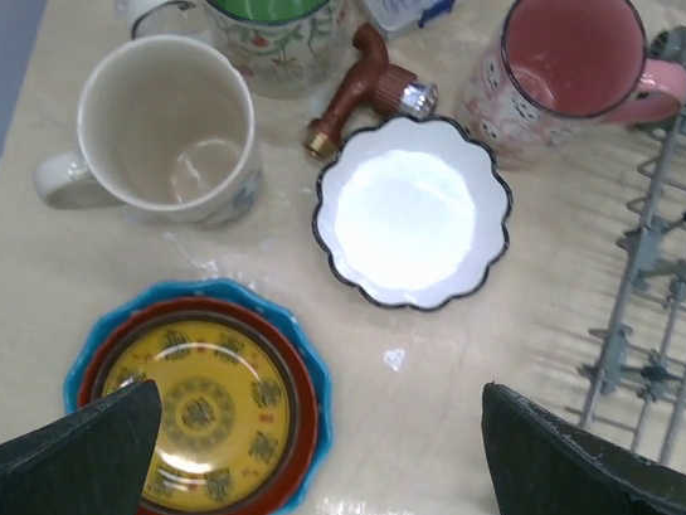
[request] If I poke the left side of the cream mug at pixel (170, 147), as seen in the image, does it move closer to the pink mug at pixel (567, 76)? Format: JSON
[reply] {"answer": "yes"}
[request] If the cream mug at pixel (170, 147) were spun around to face directly toward the pink mug at pixel (567, 76), which side of the picture would it be facing, right or left? Format: JSON
[reply] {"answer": "right"}
